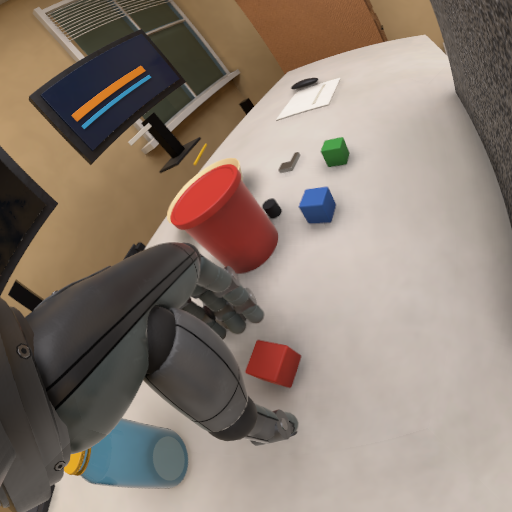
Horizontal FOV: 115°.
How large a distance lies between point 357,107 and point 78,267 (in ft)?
5.400

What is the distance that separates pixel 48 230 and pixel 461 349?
1.757 meters

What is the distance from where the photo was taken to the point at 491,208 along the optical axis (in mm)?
183

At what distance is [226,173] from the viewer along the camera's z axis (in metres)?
0.286

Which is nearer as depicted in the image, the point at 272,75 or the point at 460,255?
the point at 460,255

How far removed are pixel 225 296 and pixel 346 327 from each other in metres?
0.113

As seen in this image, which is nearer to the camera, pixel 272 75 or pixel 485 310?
pixel 485 310

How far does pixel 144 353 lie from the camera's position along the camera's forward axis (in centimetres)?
7.0

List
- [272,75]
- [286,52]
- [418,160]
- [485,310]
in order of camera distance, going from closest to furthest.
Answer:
[485,310]
[418,160]
[286,52]
[272,75]

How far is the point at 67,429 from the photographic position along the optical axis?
0.133 ft

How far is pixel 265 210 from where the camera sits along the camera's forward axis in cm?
36.1

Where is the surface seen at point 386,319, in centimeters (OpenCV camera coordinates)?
(11.4, 5.5, 19.7)

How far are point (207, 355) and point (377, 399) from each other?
156 mm

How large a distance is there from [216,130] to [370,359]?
2.409m

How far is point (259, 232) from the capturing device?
0.988ft

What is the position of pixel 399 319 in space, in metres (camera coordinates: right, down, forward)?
(0.124, 0.055, 0.190)

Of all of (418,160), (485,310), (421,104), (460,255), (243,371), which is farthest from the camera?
(421,104)

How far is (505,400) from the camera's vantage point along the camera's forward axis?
98 mm

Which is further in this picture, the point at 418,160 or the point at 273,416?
the point at 418,160

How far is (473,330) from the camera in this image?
0.145 meters

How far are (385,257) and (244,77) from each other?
273.5 cm

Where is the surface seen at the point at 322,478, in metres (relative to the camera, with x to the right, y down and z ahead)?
(0.052, 0.174, 0.140)

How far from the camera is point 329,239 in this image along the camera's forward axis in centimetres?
28.8
